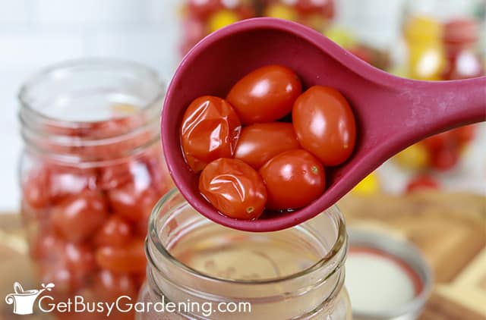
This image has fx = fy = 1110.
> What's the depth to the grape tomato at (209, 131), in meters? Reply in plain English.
The distance between the lens and the grape tomato at (209, 131) is 0.410 m.
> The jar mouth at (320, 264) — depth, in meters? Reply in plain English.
The jar mouth at (320, 264) lies at roughly 0.397 m from the camera.
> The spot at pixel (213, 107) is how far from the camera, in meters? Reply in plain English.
In camera coordinates, the spot at pixel (213, 107) has a depth of 0.411 m.
